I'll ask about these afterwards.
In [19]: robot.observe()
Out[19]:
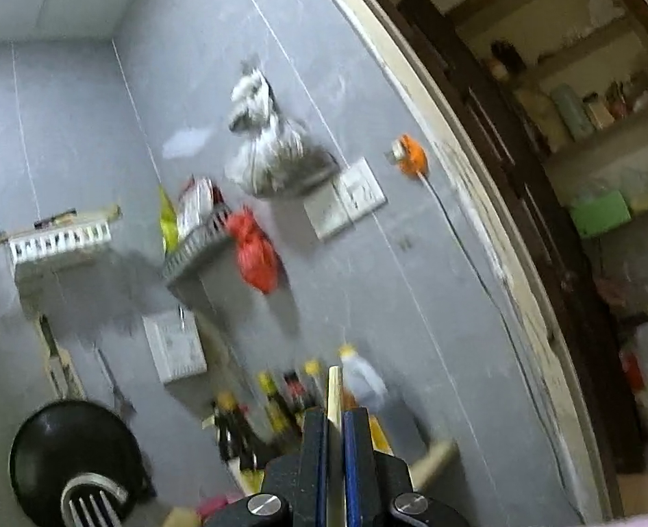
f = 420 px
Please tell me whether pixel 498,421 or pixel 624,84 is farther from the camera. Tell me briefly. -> That would be pixel 624,84.
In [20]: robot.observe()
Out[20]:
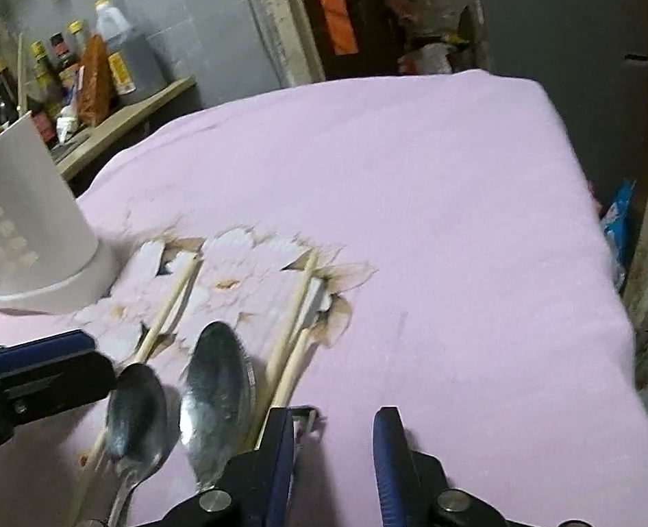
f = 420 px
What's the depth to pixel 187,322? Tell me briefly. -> Roughly 202 millimetres.
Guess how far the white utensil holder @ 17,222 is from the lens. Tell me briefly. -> 210 millimetres from the camera.
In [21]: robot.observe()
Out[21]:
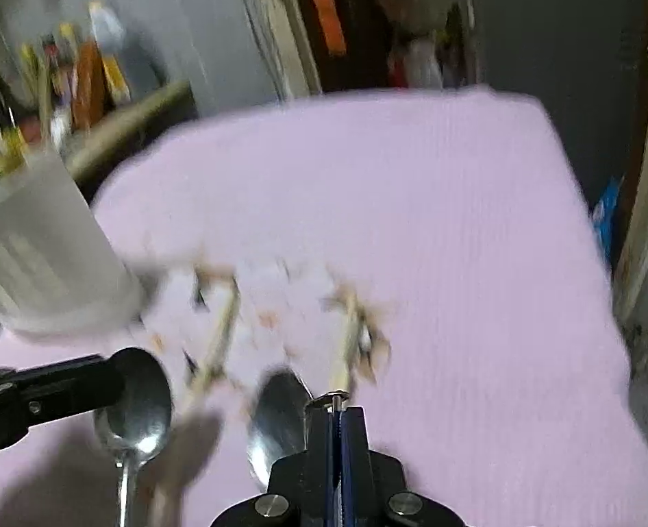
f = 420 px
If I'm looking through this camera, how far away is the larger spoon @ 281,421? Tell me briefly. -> Approximately 155 millimetres.
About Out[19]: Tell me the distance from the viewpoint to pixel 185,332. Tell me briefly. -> 974 millimetres.
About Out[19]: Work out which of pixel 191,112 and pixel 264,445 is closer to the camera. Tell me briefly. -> Should be pixel 264,445.
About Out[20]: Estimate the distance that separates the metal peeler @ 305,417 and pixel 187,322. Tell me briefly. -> I get 91 millimetres.
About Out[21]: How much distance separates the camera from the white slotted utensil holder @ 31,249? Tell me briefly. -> Around 213 millimetres.
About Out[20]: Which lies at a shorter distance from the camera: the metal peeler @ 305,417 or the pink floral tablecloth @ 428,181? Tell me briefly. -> The metal peeler, I think.
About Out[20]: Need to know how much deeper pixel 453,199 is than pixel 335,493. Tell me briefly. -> Approximately 111 millimetres.
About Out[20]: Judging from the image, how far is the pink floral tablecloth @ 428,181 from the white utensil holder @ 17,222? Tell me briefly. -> I get 256 millimetres.
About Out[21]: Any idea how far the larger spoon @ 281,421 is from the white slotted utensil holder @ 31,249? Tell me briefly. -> approx 188 millimetres
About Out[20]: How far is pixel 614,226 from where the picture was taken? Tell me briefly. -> I'd say 895 millimetres.
